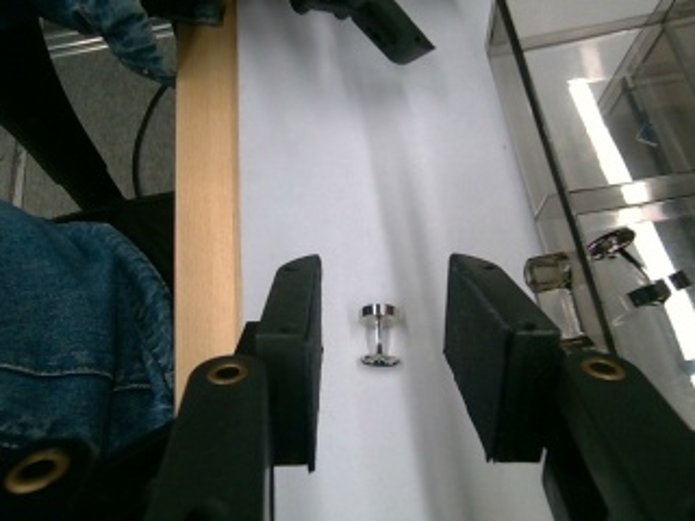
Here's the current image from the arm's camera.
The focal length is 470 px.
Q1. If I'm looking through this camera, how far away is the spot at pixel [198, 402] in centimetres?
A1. 6.1 centimeters

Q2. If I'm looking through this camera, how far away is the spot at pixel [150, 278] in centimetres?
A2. 32.4 centimeters

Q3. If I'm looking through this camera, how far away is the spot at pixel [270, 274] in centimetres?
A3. 23.6 centimeters

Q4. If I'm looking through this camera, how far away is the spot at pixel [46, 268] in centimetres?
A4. 26.1 centimeters

